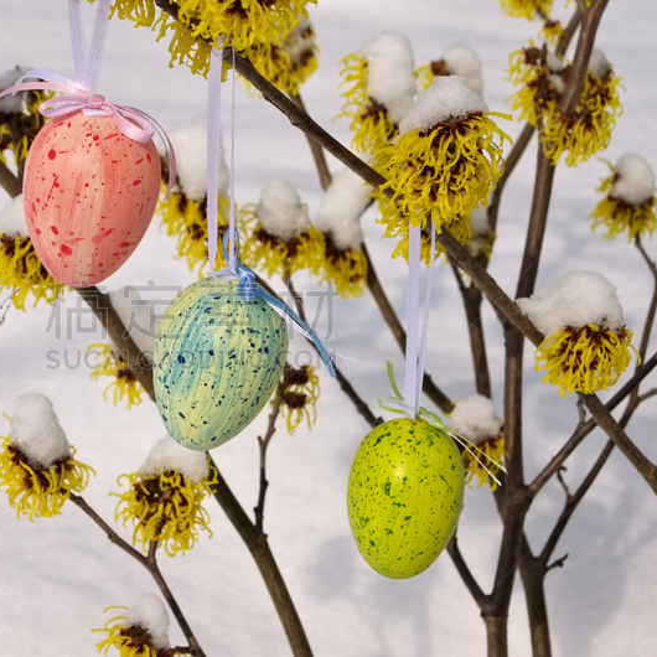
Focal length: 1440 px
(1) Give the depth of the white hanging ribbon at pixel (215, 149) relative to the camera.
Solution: 334 mm
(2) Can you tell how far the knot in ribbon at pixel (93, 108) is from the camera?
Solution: 349 mm
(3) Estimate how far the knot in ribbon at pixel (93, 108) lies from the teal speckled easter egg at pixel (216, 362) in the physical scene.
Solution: 68 mm
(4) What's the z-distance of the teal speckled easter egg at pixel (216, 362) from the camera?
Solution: 341 mm
